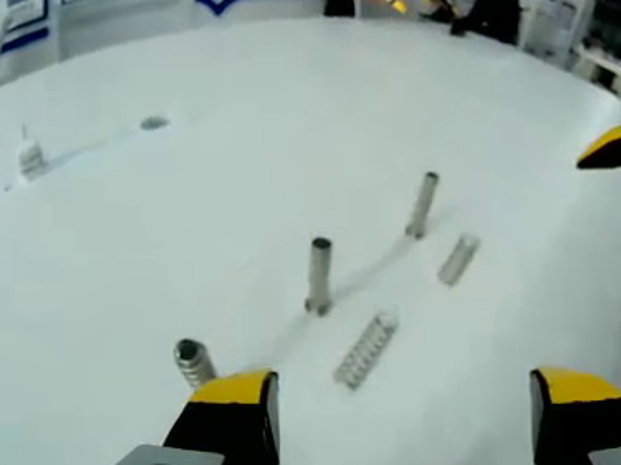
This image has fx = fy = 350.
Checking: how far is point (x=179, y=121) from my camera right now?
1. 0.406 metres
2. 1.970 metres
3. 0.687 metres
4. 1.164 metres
1.

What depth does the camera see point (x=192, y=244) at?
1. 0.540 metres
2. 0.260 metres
2.

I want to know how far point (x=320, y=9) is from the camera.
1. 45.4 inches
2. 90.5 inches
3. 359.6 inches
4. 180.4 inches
2.

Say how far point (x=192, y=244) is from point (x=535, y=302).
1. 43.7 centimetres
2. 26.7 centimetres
2.

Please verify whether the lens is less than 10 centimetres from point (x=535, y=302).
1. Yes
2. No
2.

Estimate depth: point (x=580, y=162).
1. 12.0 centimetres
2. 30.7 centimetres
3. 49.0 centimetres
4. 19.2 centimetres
4.

